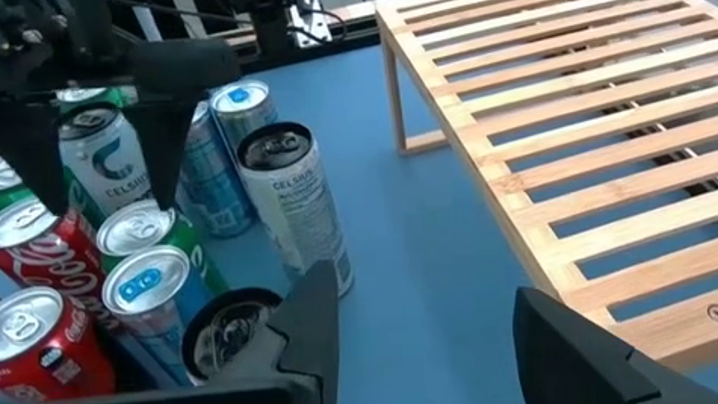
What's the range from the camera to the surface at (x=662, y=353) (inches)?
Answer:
around 7.0 inches
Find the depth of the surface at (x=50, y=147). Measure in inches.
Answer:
around 13.1 inches
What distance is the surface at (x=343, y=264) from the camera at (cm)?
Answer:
around 42.4 centimetres
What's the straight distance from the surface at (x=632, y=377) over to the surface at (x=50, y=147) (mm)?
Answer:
around 360 millimetres
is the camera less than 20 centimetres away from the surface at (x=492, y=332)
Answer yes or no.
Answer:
no
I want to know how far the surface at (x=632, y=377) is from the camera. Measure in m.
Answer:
around 0.063 metres
